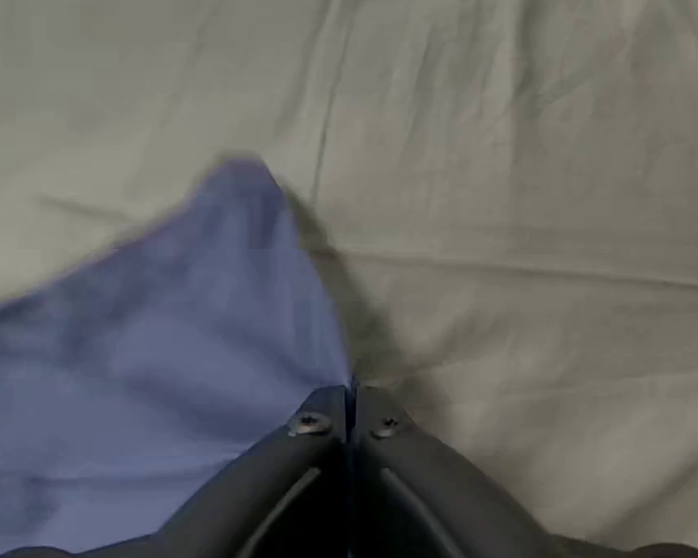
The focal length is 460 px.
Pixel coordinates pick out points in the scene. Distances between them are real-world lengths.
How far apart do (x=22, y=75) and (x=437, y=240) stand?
0.243 metres

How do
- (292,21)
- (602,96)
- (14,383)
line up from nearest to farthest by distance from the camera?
(14,383)
(602,96)
(292,21)

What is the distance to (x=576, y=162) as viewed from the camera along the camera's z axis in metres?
0.171

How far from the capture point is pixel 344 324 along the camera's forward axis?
0.155 metres

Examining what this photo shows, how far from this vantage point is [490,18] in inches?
7.85

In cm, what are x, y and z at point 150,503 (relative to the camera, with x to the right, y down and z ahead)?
(-6.5, 7.7, 13.5)

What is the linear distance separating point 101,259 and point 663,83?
0.899 ft

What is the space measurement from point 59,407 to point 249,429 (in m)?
0.074

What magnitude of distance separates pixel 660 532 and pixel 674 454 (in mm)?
29

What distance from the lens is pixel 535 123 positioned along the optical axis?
7.00 inches

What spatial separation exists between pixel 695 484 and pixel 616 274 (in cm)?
8.8

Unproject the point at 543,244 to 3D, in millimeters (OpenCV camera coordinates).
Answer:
(72, -11, 161)

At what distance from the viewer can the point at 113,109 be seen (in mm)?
188

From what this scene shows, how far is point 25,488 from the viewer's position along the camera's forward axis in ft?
0.440

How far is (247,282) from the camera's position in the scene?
0.153 metres

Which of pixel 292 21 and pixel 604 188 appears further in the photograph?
pixel 292 21

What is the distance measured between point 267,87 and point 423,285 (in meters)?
0.110

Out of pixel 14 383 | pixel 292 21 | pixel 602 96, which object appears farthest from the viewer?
pixel 292 21

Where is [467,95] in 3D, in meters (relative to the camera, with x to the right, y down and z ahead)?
(0.052, -0.078, 0.183)

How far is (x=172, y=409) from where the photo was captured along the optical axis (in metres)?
0.144

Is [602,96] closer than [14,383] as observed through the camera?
No

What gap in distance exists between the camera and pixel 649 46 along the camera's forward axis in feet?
0.633

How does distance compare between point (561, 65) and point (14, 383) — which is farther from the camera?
point (561, 65)
